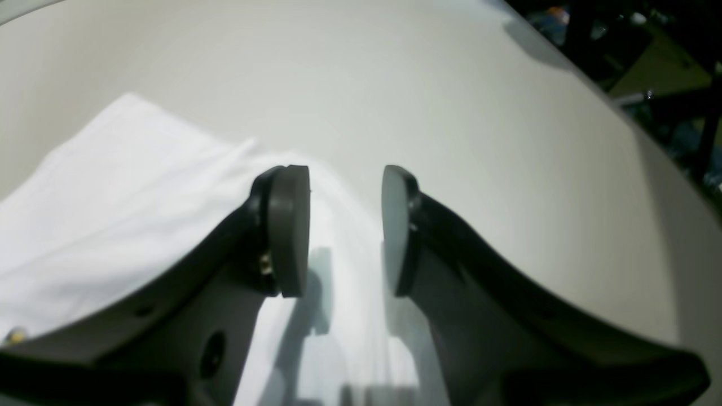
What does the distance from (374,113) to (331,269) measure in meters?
0.128

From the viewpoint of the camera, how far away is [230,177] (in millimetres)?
201

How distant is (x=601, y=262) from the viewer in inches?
7.64

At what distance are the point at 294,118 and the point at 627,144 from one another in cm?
26.6

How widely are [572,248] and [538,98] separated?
14.0 centimetres

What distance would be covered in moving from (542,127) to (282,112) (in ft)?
0.684

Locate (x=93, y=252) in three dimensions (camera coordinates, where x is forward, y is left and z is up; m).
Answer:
(0.174, 0.152, -0.028)

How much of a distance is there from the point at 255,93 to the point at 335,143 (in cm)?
7.6

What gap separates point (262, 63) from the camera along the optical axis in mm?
252

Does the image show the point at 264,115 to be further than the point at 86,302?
Yes

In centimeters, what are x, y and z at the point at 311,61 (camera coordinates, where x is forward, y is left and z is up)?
(26.0, 4.3, 12.0)

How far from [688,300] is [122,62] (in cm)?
42.4

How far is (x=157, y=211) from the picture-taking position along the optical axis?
18.8 cm

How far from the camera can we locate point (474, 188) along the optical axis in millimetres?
216

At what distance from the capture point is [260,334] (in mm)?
159

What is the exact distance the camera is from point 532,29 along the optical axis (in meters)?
0.312

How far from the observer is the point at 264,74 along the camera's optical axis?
24.7 cm

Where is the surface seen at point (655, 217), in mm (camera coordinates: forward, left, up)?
(214, -206, -10)

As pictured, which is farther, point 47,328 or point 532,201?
point 532,201

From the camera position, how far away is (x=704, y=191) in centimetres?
22.8
